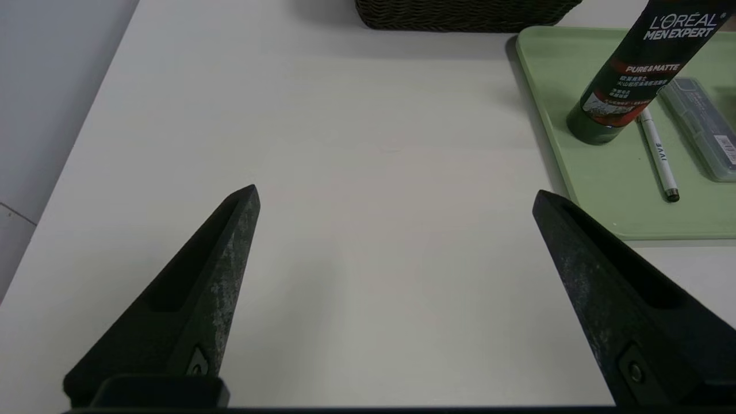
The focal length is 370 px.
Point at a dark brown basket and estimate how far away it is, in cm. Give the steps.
Position in the image: (497, 16)
Opposite edges: (360, 16), (563, 16)
Apparent size = 563 - 360 = 203 px
True size ≈ 22.6 cm
Depth = focal length · true size / apparent size = 370 · 22.6 / 203 = 41.2 cm
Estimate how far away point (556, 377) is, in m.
0.246
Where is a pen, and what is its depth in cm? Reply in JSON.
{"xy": [655, 151], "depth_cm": 34.1}
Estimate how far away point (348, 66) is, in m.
0.384
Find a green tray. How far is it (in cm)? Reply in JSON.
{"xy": [609, 173], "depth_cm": 33.2}
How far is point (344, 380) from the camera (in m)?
0.237
